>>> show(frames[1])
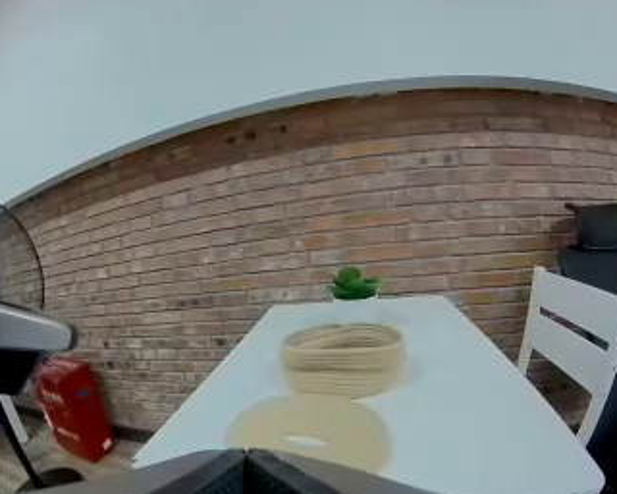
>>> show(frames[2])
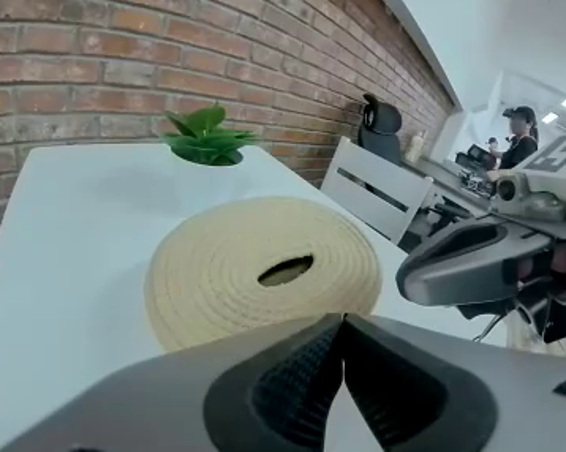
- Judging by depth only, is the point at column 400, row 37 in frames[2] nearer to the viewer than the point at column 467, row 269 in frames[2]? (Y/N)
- N
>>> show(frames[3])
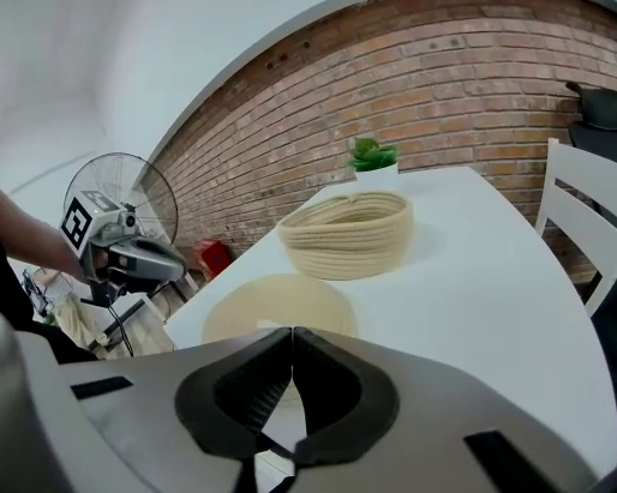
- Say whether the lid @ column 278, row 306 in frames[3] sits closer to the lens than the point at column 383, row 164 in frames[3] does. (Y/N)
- Y
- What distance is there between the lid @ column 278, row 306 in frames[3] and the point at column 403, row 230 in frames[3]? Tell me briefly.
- Best guess: 0.196 m.
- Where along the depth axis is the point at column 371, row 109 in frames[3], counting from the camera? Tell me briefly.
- Close to 0.595 m.
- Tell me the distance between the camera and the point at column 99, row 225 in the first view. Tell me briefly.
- Looks like 1.158 m.
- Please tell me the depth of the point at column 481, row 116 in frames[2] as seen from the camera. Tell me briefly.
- 2.207 m, roughly.
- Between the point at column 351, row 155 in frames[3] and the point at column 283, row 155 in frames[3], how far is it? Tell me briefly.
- roughly 0.343 m
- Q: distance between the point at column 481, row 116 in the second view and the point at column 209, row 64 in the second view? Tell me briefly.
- About 3.357 m, straight-line.
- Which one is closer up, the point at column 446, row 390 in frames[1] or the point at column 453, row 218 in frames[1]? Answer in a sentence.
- The point at column 446, row 390 in frames[1] is the nearer one.
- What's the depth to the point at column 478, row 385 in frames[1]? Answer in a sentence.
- It's roughly 0.449 m from the lens.
